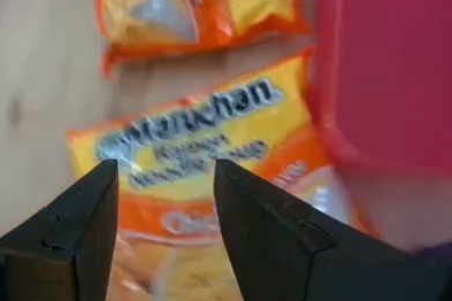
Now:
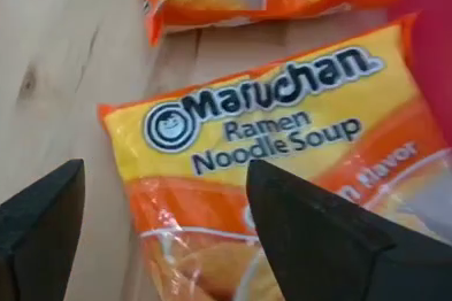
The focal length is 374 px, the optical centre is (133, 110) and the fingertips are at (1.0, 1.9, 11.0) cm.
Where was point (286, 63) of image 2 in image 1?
[211, 93]
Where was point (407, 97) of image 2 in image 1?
[300, 122]
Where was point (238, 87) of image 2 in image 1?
[170, 116]
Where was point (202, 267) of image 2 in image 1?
[137, 264]
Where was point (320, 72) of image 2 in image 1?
[235, 102]
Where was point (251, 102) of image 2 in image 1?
[179, 128]
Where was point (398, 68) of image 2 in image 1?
[295, 98]
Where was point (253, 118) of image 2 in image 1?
[180, 142]
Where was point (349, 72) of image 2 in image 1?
[257, 102]
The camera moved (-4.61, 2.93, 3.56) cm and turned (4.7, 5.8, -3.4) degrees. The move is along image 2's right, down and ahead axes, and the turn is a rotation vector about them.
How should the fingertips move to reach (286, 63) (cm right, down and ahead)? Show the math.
In image 1: (211, 93)
Lens distortion: small
Without the rotation = (211, 93) rotated by (-4.7, -5.8, 3.4) degrees = (172, 127)
Shift in x = 172 - 286 = -114 px
Pixels from centre = 172 - 133 = 39 px
Depth = (focal length * move right - pixels from centre * move ahead) / shift = (374 * (-4.61) - 39 * 3.56) / (-114) = (-1724.14 - 138.84) / (-114) = -1862.98 / (-114) = 16.3 cm
Right of the camera = (x - centre x) * depth / focal length = (286 - 133) * 16.3 / 374 = 6.7 cm
Down from the camera = (y - centre y) * depth / focal length = (63 - 110) * 16.3 / 374 = -2.0 cm
Offset = (right, down, depth) - fingertips = (6.7, -2.0, 16.3) - (1.0, 1.9, 11.0) = (5.7, -3.9, 5.3) cm
Would closing now pinch that exact spot? no
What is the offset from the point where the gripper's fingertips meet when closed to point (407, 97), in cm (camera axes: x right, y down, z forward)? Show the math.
In image 1: (300, 122)
Lens distortion: small
Without the rotation = (300, 122) rotated by (-4.7, -5.8, 3.4) degrees = (256, 160)
Shift in x = 256 - 407 = -151 px
Pixels from centre = 256 - 133 = 123 px
Depth = (focal length * move right - pixels from centre * move ahead) / shift = (374 * (-4.61) - 123 * 3.56) / (-151) = (-1724.14 - 437.88) / (-151) = -2162.02 / (-151) = 14.3 cm
Right of the camera = (x - centre x) * depth / focal length = (407 - 133) * 14.3 / 374 = 10.5 cm
Down from the camera = (y - centre y) * depth / focal length = (97 - 110) * 14.3 / 374 = -0.5 cm
Offset = (right, down, depth) - fingertips = (10.5, -0.5, 14.3) - (1.0, 1.9, 11.0) = (9.5, -2.4, 3.3) cm
Would closing now pinch that exact spot? no
